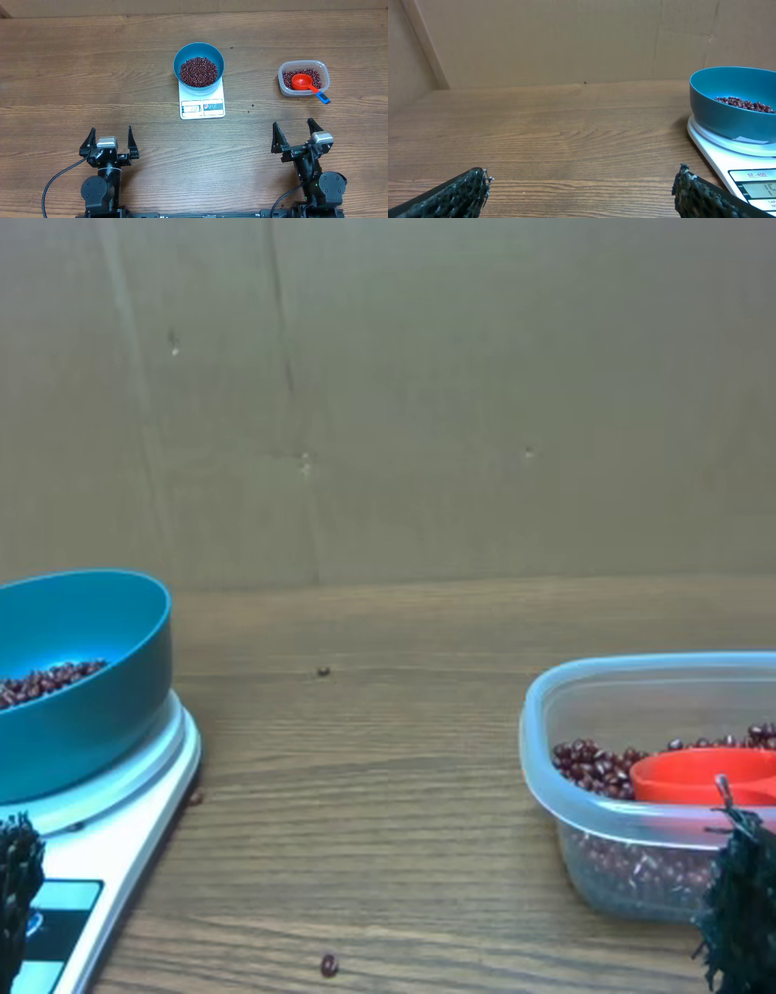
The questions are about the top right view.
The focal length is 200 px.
the display at <758, 190> horizontal offset from tool tip	right by 8.6 in
end effector to the display at <758, 190> axial	4.0 in
Fingers up or down in cam image for the display at <758, 190>	down
